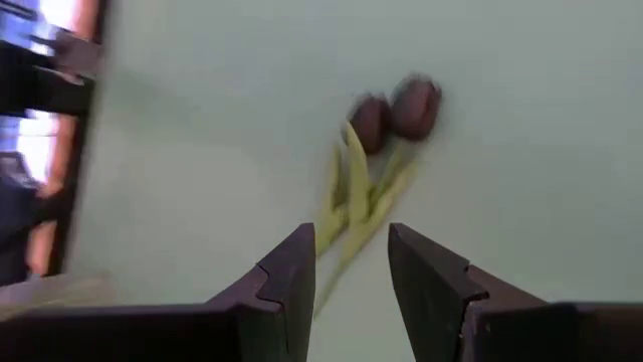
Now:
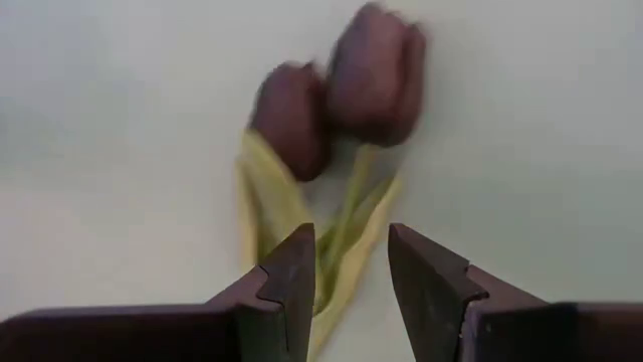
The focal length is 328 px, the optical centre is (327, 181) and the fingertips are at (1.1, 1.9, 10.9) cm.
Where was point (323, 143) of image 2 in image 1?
[381, 135]
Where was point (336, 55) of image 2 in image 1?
[396, 99]
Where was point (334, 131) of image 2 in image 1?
[387, 129]
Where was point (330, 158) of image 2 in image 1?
[383, 143]
